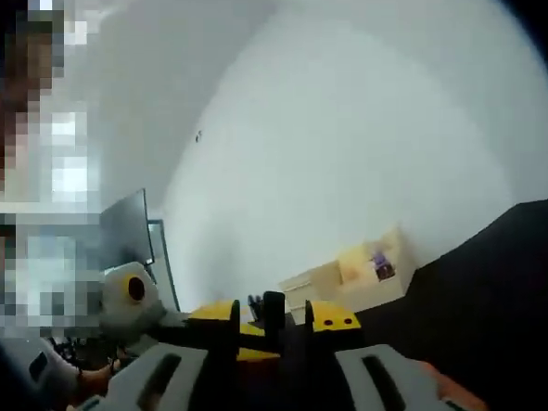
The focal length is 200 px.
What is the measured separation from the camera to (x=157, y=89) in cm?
123.4

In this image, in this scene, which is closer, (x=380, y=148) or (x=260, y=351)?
(x=260, y=351)

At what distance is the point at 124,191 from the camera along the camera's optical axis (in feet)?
6.660

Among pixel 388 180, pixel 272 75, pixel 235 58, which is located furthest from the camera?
pixel 235 58

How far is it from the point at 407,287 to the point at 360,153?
0.445m

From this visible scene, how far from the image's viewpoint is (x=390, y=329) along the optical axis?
20.8cm

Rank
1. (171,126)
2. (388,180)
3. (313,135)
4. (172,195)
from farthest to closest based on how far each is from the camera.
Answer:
1. (172,195)
2. (171,126)
3. (313,135)
4. (388,180)

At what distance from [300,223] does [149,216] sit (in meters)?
2.660

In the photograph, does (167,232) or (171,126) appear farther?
(167,232)

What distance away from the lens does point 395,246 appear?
1.499 feet

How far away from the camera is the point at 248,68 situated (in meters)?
1.105

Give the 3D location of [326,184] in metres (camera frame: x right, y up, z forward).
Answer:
(0.193, 0.079, 0.699)

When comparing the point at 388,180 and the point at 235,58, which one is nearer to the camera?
the point at 388,180

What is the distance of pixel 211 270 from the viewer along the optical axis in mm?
1372

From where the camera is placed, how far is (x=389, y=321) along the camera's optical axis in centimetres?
24.0

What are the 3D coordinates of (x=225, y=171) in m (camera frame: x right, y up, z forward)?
(-0.311, 0.222, 1.230)

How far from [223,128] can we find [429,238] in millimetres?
1337

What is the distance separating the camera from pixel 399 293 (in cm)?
32.0

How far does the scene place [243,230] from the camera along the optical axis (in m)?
1.071

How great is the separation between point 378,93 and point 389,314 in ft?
2.179

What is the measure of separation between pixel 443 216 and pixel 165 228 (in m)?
2.926

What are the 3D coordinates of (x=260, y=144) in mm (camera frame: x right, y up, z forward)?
(-73, 319, 988)

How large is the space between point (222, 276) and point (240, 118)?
3.473ft
